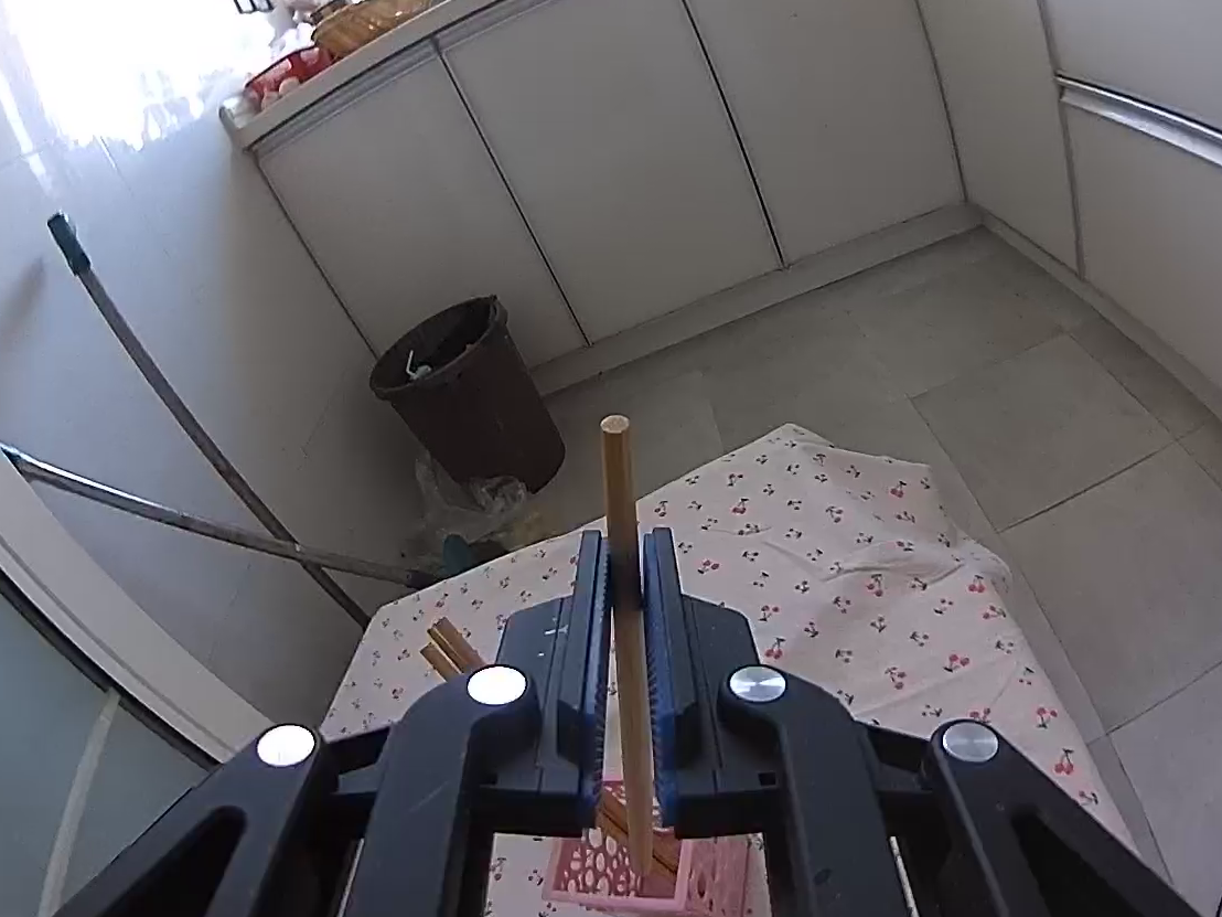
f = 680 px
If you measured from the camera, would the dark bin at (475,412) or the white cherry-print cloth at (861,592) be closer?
the white cherry-print cloth
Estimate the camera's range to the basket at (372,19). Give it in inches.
40.4 inches
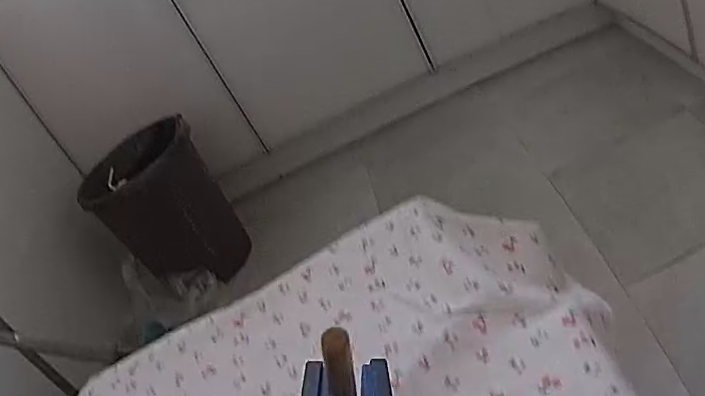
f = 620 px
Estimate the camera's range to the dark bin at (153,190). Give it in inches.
40.9 inches
